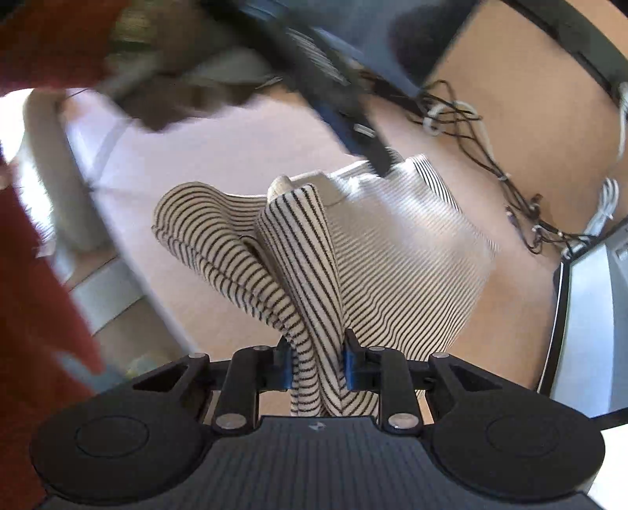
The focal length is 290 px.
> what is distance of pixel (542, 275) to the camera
around 15.4 in
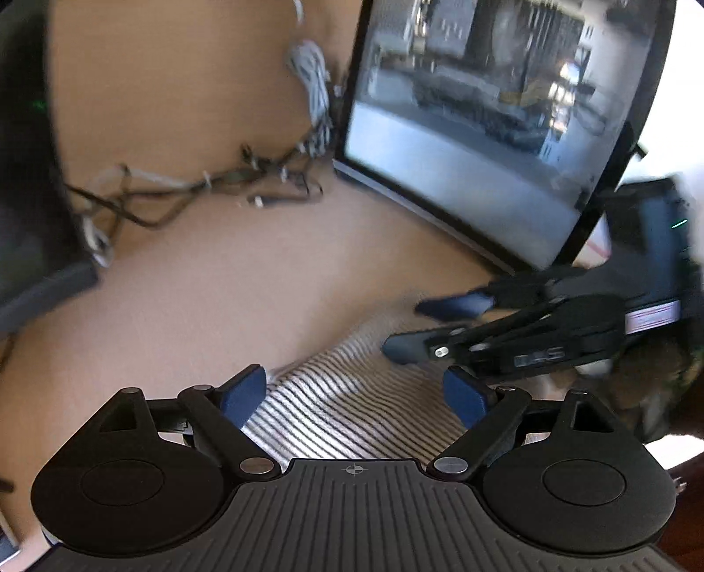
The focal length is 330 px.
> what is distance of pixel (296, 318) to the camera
around 10.5 in
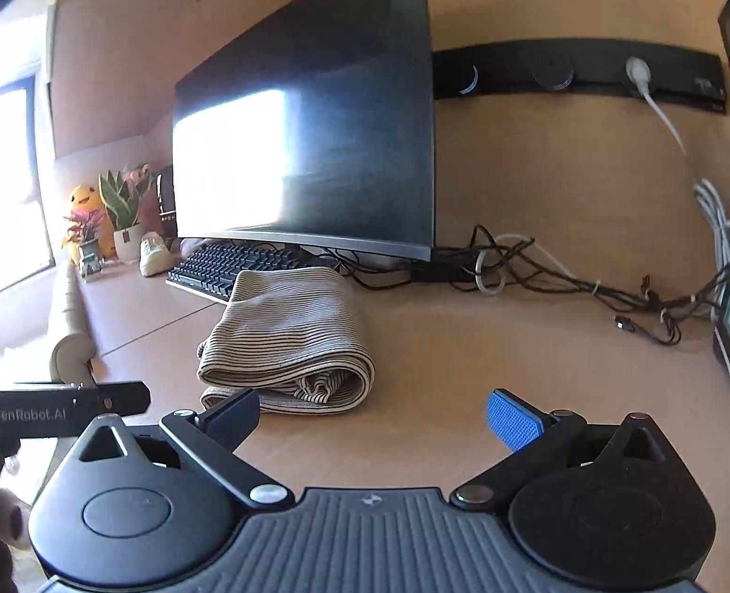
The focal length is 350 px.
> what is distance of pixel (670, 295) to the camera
around 13.9 in
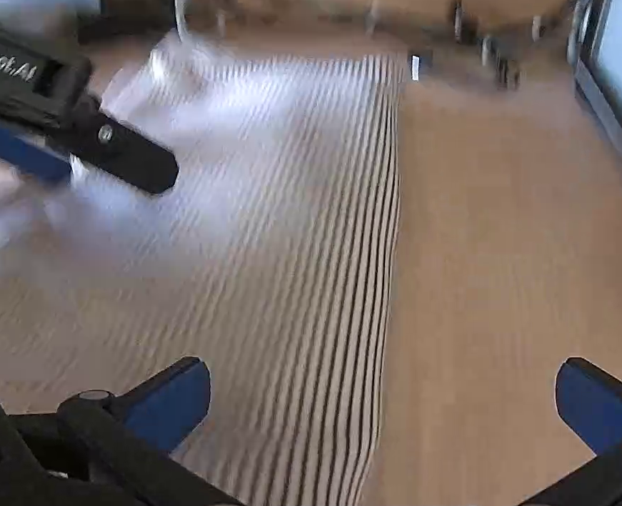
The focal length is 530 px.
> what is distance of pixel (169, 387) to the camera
around 4.2 in
